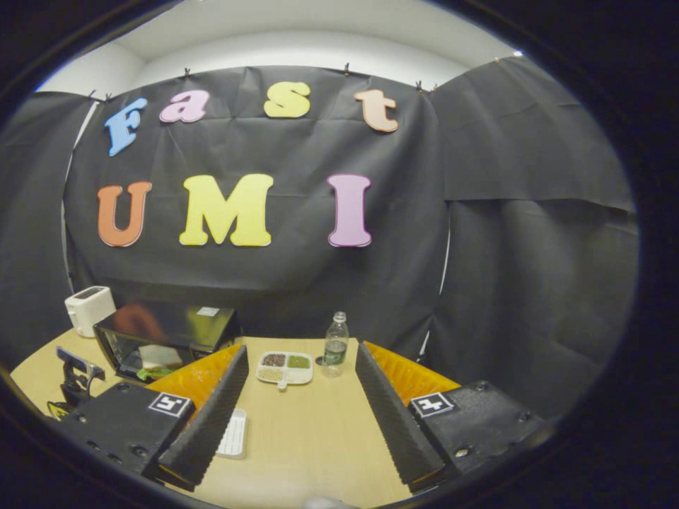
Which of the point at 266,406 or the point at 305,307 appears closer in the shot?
the point at 266,406

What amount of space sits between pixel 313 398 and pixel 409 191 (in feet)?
2.876

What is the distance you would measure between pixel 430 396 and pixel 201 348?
42.5 centimetres

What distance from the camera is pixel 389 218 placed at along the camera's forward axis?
2.800ft

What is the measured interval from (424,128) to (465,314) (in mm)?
914

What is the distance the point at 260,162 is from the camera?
72.9cm

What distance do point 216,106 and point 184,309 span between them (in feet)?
2.929

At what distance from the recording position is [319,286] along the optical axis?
2.675 ft

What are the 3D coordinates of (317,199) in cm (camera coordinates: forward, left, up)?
(78.5, 7.2, 22.4)

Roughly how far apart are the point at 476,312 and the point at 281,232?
800 millimetres

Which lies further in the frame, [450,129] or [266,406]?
[450,129]

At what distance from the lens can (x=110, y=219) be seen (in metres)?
0.559

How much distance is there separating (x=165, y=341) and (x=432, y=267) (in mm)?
953

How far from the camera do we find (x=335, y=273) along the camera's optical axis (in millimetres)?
823

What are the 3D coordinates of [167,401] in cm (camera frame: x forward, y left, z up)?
(5.1, 6.4, -6.7)

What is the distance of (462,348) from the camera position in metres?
0.744

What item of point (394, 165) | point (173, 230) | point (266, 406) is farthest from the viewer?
point (394, 165)

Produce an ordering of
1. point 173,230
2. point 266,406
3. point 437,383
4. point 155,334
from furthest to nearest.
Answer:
point 173,230
point 266,406
point 155,334
point 437,383

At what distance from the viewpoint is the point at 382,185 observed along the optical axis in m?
0.813

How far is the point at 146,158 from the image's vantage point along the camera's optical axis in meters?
0.573

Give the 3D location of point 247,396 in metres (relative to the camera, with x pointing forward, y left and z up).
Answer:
(0.427, 0.209, -0.405)

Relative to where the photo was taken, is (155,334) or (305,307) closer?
(155,334)

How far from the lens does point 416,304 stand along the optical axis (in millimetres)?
919
